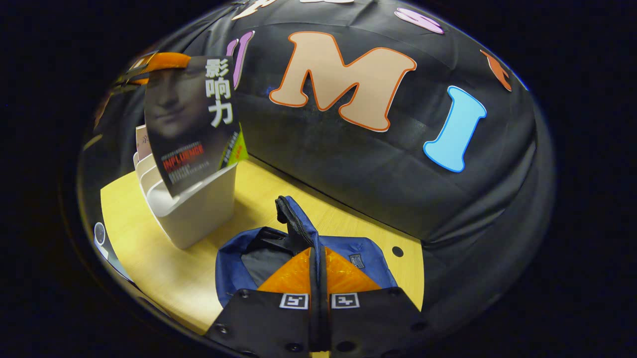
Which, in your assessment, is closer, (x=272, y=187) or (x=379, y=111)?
(x=379, y=111)

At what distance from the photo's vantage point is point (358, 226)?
1.812 feet

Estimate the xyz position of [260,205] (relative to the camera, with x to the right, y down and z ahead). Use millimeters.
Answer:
(-189, 80, 487)

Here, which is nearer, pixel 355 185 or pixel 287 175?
pixel 355 185

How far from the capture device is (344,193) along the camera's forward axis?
22.09 inches

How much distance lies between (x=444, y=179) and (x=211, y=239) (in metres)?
0.692

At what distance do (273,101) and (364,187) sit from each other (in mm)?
434

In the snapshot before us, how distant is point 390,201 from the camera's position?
0.506 metres

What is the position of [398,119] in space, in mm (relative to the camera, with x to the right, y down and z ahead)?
(206, -189, 350)

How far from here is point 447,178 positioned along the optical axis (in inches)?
14.86

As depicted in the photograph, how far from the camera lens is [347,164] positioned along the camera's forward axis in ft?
1.595

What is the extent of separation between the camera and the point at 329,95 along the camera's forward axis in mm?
369

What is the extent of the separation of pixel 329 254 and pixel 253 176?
0.541 metres

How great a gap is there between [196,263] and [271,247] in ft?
0.677

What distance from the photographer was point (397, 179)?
1.476ft

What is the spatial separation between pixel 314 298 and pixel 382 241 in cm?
53.6

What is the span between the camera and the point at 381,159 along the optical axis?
1.426ft

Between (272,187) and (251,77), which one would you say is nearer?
(251,77)

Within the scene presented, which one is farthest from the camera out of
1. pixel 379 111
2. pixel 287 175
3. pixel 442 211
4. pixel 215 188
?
pixel 287 175

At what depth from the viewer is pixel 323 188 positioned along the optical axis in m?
0.583

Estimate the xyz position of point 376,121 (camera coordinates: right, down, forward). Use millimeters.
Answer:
(151, -188, 374)

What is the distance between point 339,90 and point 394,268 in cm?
63.8

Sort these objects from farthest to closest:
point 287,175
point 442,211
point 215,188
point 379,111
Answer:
point 287,175 > point 442,211 > point 379,111 > point 215,188
